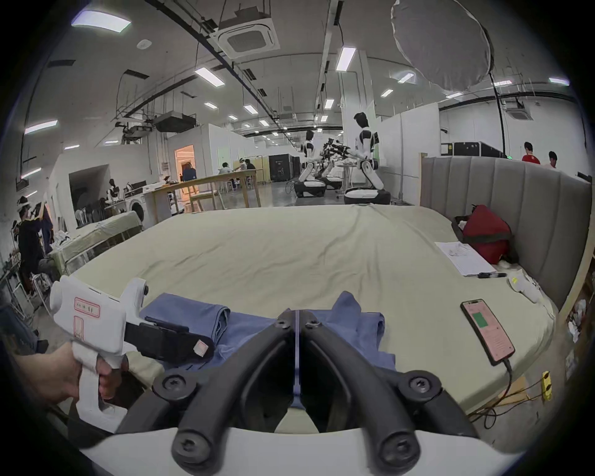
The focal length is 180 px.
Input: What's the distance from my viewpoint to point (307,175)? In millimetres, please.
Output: 3913 millimeters, roughly.
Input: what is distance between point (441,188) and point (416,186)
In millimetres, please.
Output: 2249 millimeters
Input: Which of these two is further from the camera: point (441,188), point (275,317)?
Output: Point (441,188) is more distant.
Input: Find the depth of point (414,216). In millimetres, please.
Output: Its depth is about 799 millimeters.
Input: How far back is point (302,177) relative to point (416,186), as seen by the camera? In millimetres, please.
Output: 1405 millimeters more distance.
